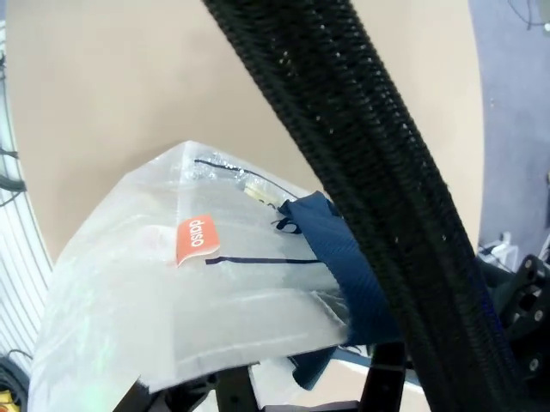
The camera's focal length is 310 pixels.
The distance from the camera to pixel [412, 100] is 15 inches.
The Euclidean distance from pixel [412, 100] to pixel [95, 122] measures 15 inches.
Pixel [65, 178] lies at a distance from pixel [487, 122] of about 85 inches.
Pixel [49, 220] lies at roughly 11 inches from the camera.
In the comparison between pixel [65, 178] and pixel [487, 122], the closer to the camera is pixel [65, 178].
The camera's distance to pixel [95, 122] comes out to 11 inches.
Measured in 3D, the distance from pixel [168, 79] to pixel [87, 83] is 4 inches.
Pixel [87, 83] is at a depth of 10 inches.
